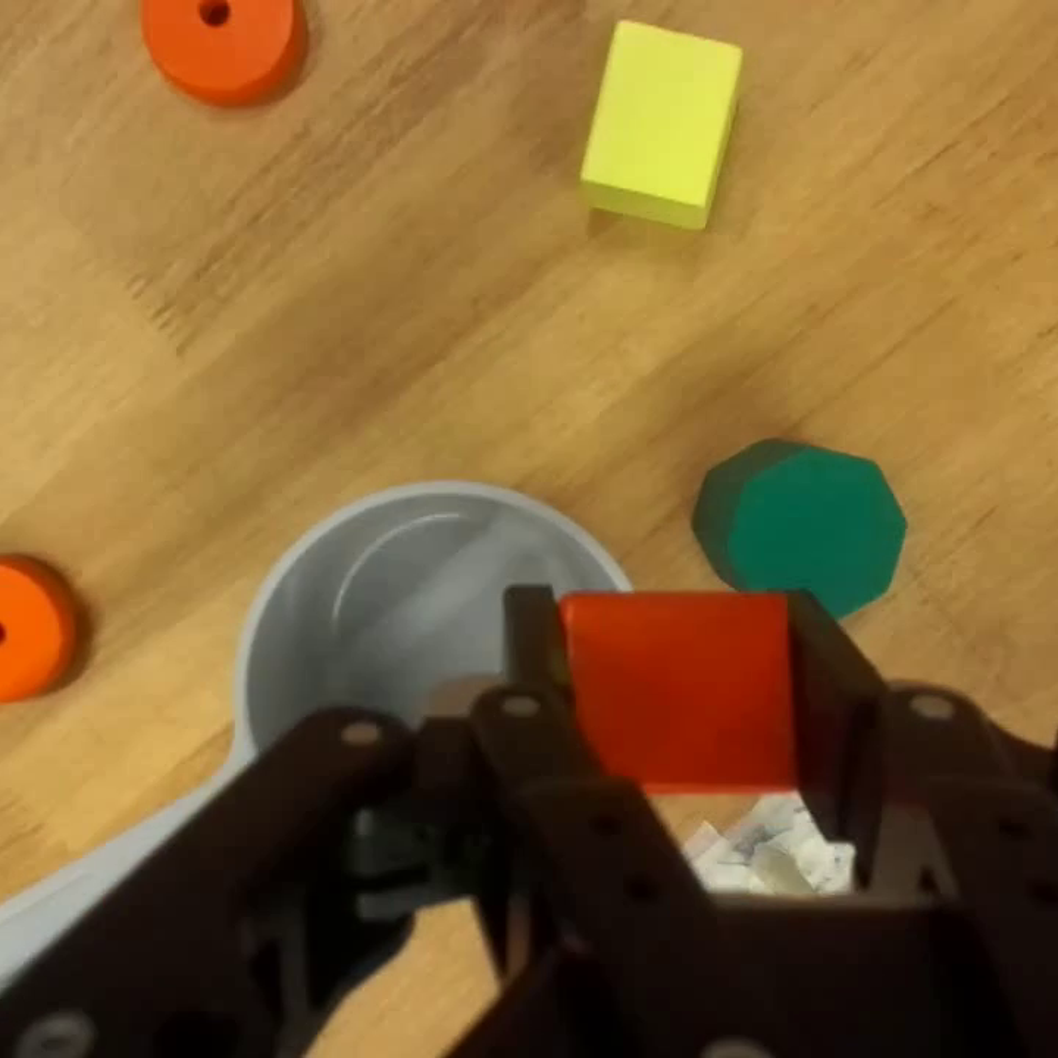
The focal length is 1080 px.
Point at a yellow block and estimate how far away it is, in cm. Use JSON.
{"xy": [663, 121], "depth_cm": 23.2}
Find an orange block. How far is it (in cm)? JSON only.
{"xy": [679, 706], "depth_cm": 15.5}
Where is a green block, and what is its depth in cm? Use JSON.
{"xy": [819, 531], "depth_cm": 23.1}
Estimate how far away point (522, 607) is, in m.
0.156
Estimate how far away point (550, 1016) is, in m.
0.083
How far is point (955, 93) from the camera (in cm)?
25.7
